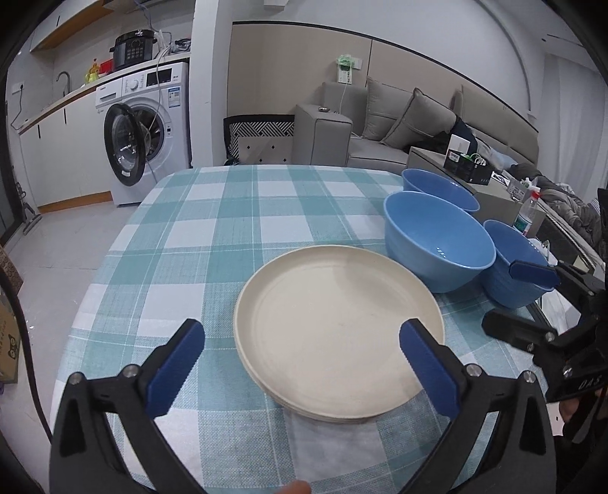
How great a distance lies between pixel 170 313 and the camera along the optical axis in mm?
225

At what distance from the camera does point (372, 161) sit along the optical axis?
1.09m

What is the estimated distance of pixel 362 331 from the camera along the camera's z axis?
0.23m

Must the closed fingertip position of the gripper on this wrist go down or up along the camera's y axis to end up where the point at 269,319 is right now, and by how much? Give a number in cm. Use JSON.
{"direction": "down", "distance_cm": 3.3}

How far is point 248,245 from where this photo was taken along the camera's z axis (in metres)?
0.33

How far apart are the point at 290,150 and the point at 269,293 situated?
1724mm

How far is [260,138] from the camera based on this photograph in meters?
1.64

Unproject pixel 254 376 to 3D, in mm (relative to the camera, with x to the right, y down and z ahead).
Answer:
(-38, 96, 160)

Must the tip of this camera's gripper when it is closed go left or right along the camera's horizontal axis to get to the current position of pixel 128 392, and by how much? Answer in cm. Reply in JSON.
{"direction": "left", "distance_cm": 5.6}

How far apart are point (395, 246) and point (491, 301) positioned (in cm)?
21.6

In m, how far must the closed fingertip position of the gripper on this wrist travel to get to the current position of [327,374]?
0.10

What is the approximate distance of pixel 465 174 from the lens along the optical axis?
1.946 ft

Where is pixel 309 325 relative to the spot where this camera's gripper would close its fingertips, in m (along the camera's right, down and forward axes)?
(0.008, 0.040, 0.102)

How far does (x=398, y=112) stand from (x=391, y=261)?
1.52 metres

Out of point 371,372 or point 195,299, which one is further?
point 195,299

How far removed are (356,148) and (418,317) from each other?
1.18 m

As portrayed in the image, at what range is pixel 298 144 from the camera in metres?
1.41

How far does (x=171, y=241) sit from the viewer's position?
1.045 ft

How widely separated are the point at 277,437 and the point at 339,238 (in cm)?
28.9

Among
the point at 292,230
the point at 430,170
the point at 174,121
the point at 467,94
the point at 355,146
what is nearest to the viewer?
the point at 292,230

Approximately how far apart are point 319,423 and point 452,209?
33.5 centimetres

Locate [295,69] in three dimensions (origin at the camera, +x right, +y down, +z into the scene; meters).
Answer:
(-0.048, -1.335, 1.317)

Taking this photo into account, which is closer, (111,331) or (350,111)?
(111,331)

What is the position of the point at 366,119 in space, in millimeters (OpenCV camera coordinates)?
(454, -934, 1406)

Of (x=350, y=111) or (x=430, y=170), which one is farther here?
(x=350, y=111)

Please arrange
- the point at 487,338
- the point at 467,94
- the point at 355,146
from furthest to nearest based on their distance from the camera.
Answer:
the point at 467,94 → the point at 355,146 → the point at 487,338

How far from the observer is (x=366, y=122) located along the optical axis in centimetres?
141.8
